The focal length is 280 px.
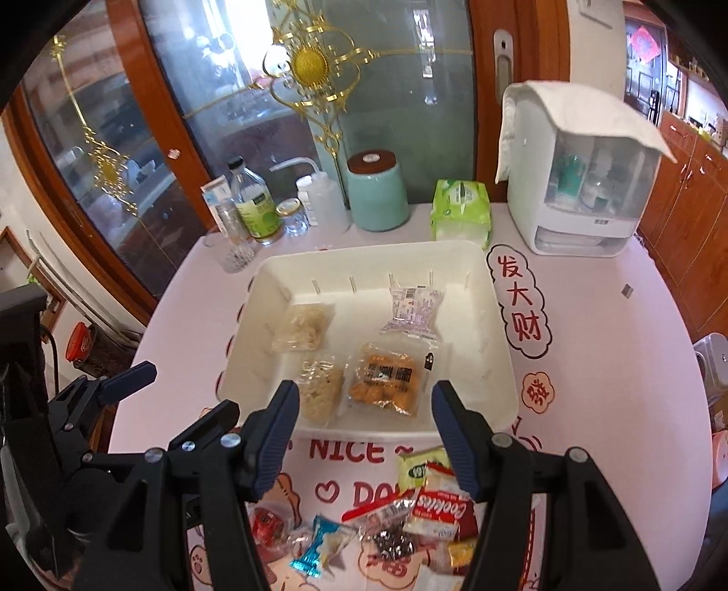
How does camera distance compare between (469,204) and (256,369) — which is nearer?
(256,369)

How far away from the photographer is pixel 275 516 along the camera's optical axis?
24.1cm

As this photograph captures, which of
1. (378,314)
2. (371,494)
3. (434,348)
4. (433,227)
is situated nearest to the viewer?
(371,494)

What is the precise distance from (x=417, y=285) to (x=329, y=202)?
22.6cm

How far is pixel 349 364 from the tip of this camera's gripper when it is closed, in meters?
0.221

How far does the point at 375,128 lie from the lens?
456 millimetres

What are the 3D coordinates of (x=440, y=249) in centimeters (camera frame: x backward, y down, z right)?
(-35.8, -8.5, 10.2)

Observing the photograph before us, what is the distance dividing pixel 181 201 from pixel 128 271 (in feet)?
1.697

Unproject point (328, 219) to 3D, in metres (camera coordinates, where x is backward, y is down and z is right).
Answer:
(-0.509, -0.180, -0.070)

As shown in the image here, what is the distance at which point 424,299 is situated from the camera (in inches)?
14.24

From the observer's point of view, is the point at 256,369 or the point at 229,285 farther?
the point at 229,285

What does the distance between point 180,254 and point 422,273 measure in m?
0.868

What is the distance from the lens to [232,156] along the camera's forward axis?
0.491 meters

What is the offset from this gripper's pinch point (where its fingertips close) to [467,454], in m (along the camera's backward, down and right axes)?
(0.056, 0.007, 0.030)

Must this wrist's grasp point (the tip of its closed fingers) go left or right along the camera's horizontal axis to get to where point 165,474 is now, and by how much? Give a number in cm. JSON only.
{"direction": "left", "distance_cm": 5.8}

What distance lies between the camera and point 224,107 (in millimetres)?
394

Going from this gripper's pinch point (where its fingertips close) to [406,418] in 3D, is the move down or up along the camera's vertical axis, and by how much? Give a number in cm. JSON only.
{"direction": "down", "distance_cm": 8.0}

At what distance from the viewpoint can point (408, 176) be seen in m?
0.542

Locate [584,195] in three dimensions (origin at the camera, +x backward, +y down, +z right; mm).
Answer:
(-307, -186, 347)

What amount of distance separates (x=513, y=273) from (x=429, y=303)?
17.5cm

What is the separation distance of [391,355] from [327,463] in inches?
6.00

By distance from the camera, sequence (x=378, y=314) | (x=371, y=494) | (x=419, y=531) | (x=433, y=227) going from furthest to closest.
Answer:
(x=433, y=227) > (x=378, y=314) > (x=371, y=494) > (x=419, y=531)

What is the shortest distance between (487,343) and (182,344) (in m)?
0.513

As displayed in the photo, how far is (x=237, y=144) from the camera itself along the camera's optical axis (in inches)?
18.49

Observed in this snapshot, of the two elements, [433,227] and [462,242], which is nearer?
[462,242]

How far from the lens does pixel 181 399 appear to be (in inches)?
14.80

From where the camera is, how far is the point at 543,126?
0.818 ft
